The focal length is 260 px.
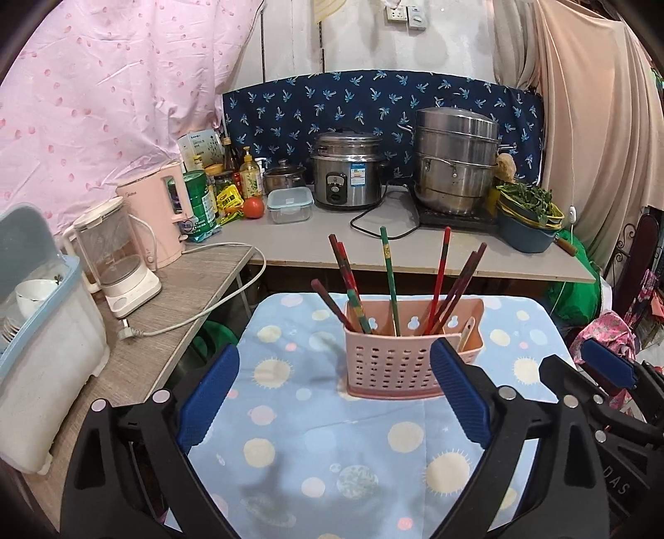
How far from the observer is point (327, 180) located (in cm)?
80.5

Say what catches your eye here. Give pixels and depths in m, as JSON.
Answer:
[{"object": "pink basket", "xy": [394, 367], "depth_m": 0.303}, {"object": "grey counter", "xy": [415, 253], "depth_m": 0.631}]

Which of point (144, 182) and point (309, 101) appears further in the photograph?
point (309, 101)

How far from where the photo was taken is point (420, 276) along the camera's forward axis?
2.005 feet

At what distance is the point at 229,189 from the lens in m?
0.879

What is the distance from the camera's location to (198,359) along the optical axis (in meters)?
0.582

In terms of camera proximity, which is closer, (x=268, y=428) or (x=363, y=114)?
(x=268, y=428)

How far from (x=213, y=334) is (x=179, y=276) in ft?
0.715

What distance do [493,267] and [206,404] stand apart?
2.230ft

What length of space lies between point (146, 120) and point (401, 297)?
89.1 cm

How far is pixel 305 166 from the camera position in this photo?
3.643 feet

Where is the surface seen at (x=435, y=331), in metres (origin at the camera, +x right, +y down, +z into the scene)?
(0.136, 0.083, 0.312)

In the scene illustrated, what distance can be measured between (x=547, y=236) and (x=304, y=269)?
73.7cm

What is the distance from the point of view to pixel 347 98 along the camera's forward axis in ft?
2.859

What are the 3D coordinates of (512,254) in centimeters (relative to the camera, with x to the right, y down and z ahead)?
(52.8, -4.2, 61.7)

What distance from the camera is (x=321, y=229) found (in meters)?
0.760

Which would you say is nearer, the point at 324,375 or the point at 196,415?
the point at 196,415

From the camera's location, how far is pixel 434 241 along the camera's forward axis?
68.1 centimetres
